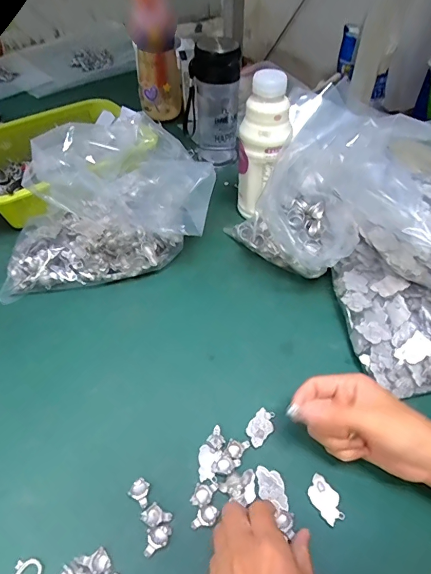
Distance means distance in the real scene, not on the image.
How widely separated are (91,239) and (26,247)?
3.09 inches

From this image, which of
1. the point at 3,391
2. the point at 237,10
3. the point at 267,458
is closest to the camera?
the point at 267,458

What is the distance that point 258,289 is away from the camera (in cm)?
50.7

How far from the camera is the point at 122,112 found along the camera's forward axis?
0.660 metres

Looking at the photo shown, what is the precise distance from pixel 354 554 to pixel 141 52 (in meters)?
0.800

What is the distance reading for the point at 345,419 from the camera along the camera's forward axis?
12.20 inches

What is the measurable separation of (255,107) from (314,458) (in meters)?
0.387

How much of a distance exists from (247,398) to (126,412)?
11.9 centimetres

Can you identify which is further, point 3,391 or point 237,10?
point 237,10

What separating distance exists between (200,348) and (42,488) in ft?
0.632

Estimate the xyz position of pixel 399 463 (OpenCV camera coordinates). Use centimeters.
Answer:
(14.5, 13.9, 31.8)

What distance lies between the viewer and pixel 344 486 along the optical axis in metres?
0.348

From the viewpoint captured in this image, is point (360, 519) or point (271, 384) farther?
point (271, 384)

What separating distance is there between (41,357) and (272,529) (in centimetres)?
28.6

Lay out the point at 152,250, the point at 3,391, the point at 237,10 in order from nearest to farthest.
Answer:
the point at 3,391, the point at 152,250, the point at 237,10

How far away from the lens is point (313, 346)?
1.483 feet

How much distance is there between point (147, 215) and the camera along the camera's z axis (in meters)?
0.515

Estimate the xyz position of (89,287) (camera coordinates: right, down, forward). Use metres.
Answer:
(-0.152, 0.000, 0.496)

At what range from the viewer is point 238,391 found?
16.25 inches

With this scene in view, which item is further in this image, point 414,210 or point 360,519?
point 414,210

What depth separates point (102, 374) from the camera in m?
0.424

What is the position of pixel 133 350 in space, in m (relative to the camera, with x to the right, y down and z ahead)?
(-0.088, 0.068, 0.443)

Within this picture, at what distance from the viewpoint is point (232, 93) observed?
24.24 inches
